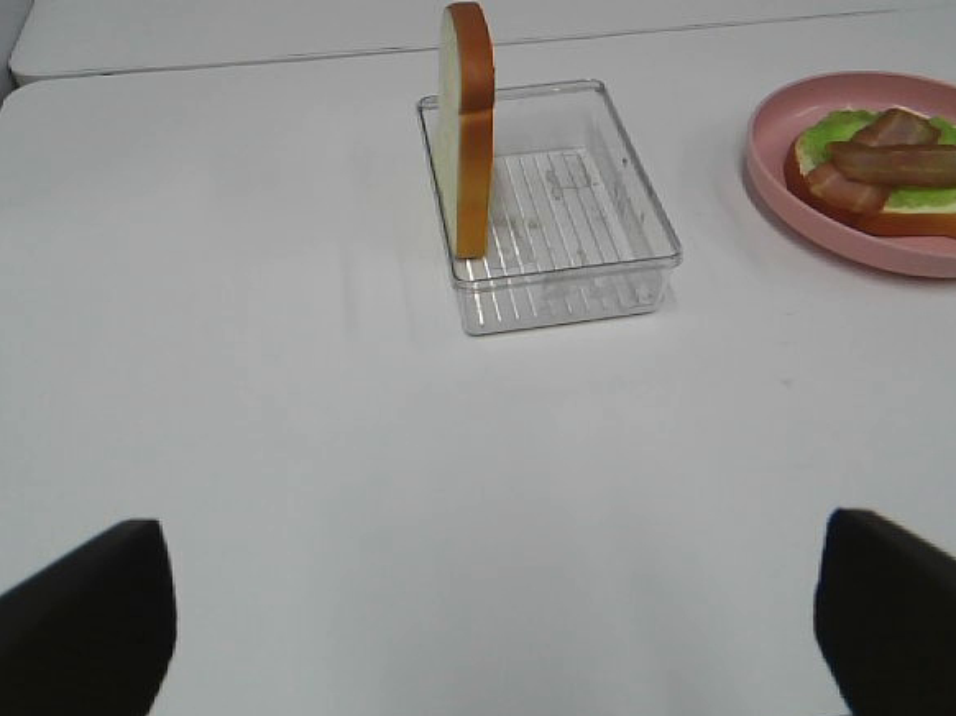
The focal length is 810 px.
What lateral offset separates the bread slice near 462,156 from the gripper's fingertips?
Answer: The left/right displacement of the bread slice near 462,156 relative to the tool tip is 13 mm left.
How far is the bread slice near 462,156 in front of your fingers, counting only the gripper's forward direction?
Answer: The approach depth from the fingertips to the bread slice near 462,156 is about 379 mm.
Vertical misalignment, gripper frame, to the bread slice near 462,156: how much and which way?
Answer: In the end effector's frame, the bread slice near 462,156's up/down displacement from the approach line is 15 mm up.
